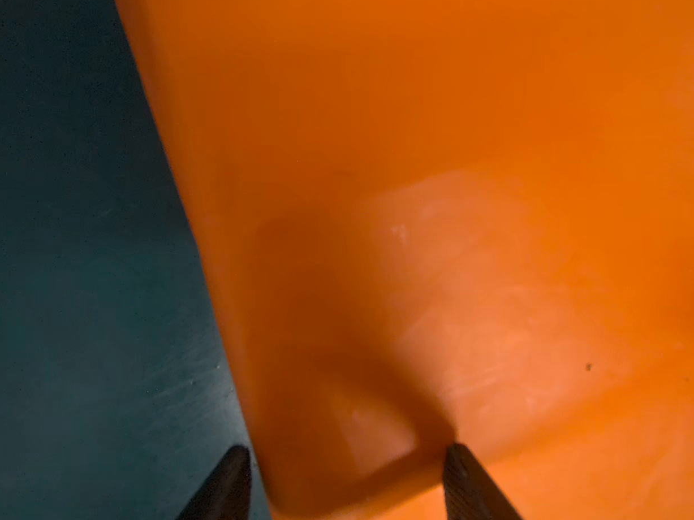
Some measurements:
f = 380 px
The depth of point [8, 475] is 16cm.
In this image, the depth of point [603, 16] is roughly 8cm.
Point [607, 53] and point [611, 3] are 1cm apart.
